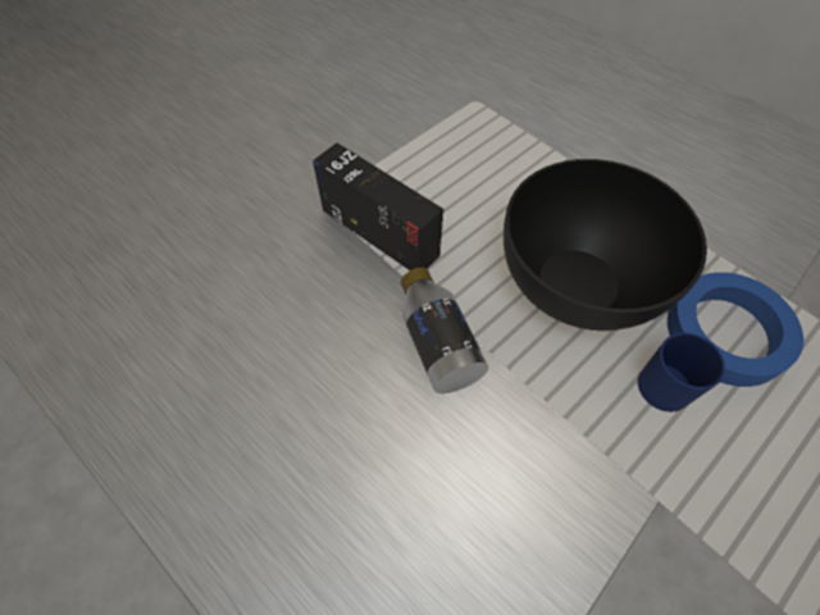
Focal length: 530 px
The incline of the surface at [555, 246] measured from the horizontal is 35 deg.
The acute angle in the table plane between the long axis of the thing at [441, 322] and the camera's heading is 20 deg.
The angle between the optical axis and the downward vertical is 32 deg.
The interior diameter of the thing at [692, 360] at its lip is 5cm.
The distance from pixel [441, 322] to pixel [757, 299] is 31cm.
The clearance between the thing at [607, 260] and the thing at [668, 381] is 2cm.
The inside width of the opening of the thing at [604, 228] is 17cm.
